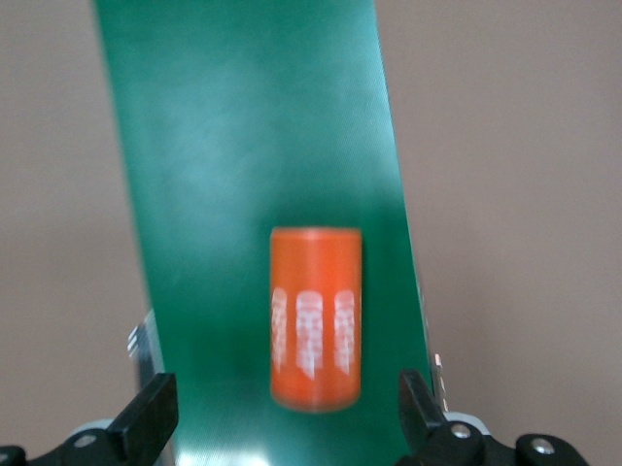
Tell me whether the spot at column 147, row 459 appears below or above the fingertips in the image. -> The spot at column 147, row 459 appears below the fingertips in the image.
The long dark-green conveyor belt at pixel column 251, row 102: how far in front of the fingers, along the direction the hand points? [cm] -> 4.8 cm in the pointing direction.
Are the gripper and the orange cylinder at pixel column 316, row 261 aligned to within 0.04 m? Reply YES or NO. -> NO
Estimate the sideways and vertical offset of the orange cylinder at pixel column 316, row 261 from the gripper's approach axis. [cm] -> You'd move 1.1 cm right and 4.9 cm up.
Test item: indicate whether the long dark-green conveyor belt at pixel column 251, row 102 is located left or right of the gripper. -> I'm going with left.
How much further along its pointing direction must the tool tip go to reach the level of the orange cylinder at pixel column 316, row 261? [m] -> Still 0.021 m.
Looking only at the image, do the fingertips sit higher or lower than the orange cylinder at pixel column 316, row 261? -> The fingertips are lower in the image.
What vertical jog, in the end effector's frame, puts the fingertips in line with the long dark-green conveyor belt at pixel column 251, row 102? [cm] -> It's 13.1 cm up.
